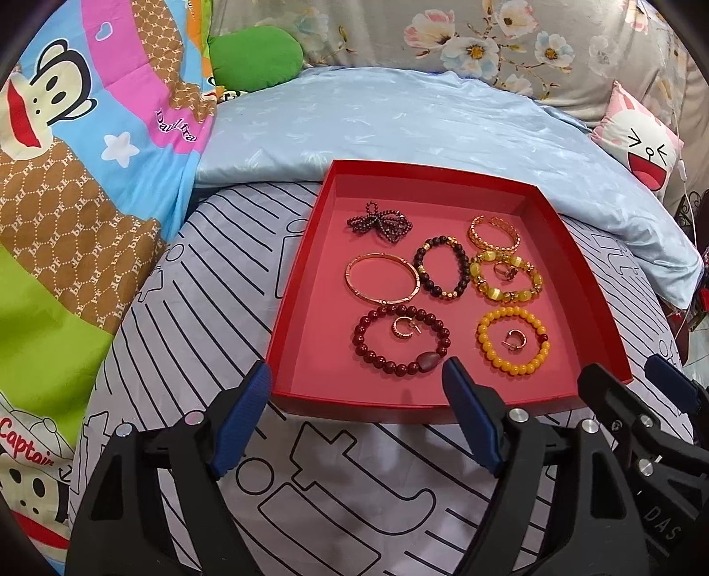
- closest between the light blue quilt at [399, 120] and the red tray at [306, 301]: red tray
- distance between the light blue quilt at [399, 120] and the spot at [454, 298] (centimeters): 35
- closer: the grey striped sheet at [355, 488] or the gold cuff at [494, 233]: grey striped sheet
